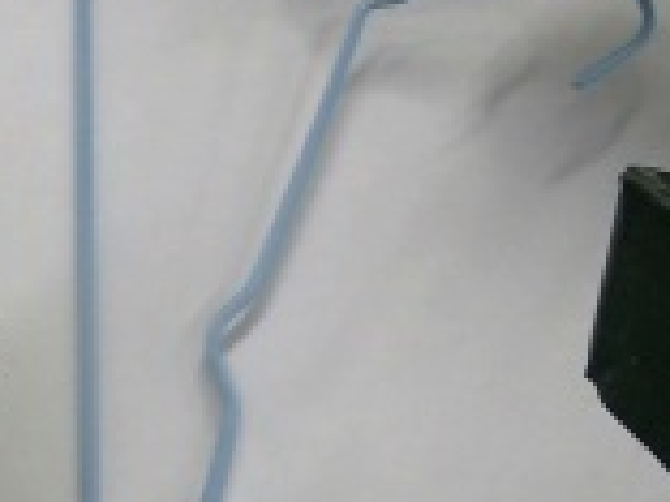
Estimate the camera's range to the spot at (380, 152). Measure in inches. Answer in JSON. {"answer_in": 13.2}
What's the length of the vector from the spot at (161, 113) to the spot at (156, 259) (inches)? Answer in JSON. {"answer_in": 2.4}
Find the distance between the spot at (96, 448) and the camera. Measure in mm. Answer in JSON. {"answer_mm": 241}
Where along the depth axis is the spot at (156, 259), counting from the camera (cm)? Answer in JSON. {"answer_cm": 28.2}
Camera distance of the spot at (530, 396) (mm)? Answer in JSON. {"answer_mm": 294}
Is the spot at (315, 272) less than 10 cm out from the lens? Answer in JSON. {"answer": false}
